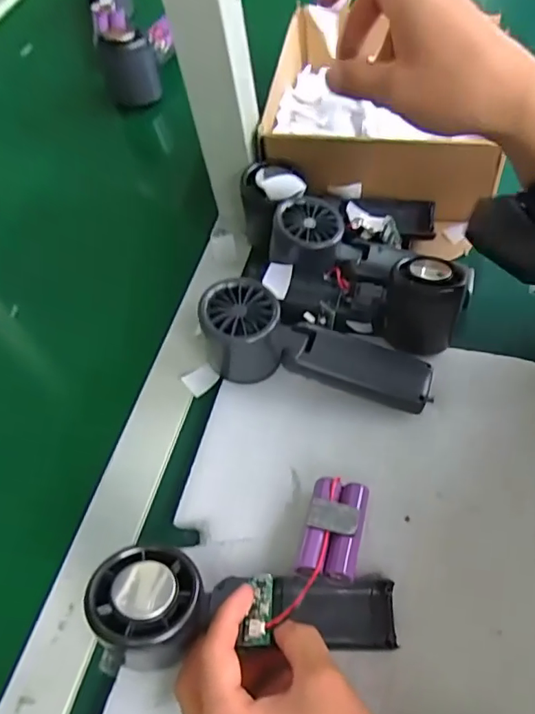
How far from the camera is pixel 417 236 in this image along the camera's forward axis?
0.44m

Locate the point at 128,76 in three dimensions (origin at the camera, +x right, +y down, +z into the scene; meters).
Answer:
(-0.134, -0.276, 0.633)

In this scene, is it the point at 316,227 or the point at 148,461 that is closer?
the point at 148,461

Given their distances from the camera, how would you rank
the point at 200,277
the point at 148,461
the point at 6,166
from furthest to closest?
the point at 6,166
the point at 200,277
the point at 148,461

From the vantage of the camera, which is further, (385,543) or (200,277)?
(200,277)

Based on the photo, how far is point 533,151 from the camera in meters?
0.30

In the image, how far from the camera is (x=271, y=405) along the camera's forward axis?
364 millimetres

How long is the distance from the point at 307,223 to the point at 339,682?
0.33m

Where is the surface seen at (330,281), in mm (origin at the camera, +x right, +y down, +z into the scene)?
(54, -53, 415)

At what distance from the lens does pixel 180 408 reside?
1.287 ft

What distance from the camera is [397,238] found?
438 millimetres

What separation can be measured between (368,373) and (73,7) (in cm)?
62.7

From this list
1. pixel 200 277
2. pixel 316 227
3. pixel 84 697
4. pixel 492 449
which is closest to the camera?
pixel 84 697

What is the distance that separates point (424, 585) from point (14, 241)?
64.9 centimetres

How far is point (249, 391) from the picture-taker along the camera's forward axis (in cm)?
37.5

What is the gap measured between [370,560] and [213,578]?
0.323ft

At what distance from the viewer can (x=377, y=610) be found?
260 millimetres

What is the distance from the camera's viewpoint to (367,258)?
42.1 cm

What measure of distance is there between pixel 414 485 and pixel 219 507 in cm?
13.2

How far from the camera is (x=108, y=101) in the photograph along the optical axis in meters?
0.65

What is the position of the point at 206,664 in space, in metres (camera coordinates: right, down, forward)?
(-0.029, 0.146, 0.215)

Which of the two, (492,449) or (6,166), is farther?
(6,166)
